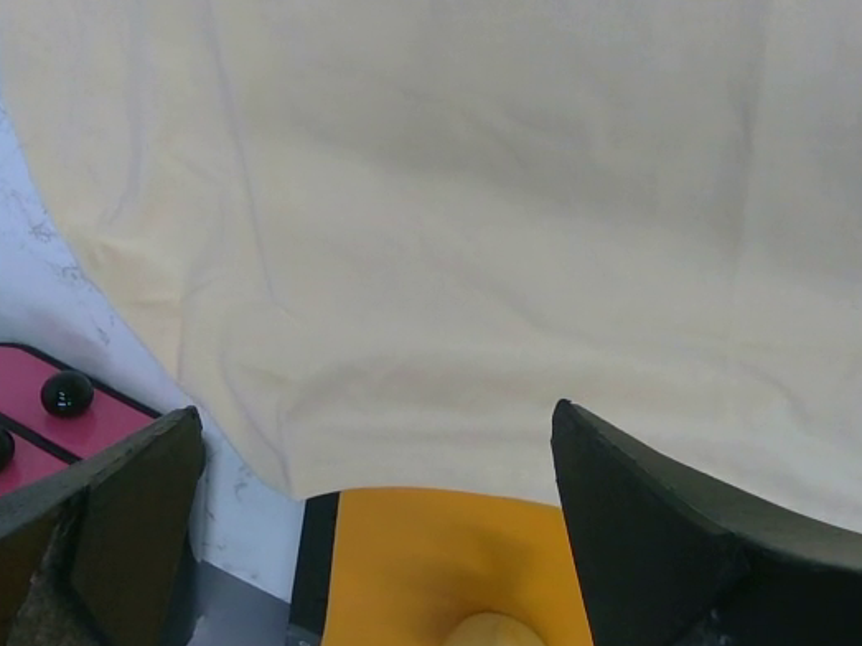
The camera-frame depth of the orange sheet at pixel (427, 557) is 377mm.
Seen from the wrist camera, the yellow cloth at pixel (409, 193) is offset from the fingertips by 15mm right.
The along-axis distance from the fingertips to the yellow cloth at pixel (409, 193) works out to 148mm.
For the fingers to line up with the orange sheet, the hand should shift 29mm right.
